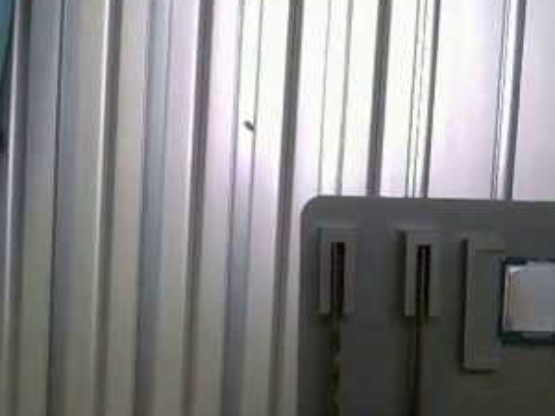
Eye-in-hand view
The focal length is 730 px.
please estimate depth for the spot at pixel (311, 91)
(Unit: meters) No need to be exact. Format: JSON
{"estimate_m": 0.33}
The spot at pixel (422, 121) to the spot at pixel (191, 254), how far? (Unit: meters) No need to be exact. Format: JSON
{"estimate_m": 0.12}
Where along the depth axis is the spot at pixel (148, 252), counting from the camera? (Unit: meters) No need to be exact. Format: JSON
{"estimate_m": 0.34}
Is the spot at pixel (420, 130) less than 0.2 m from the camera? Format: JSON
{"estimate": false}
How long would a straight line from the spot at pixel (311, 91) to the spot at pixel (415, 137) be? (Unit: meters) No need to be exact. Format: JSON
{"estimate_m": 0.05}
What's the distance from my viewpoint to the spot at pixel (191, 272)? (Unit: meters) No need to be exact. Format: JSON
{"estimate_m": 0.33}
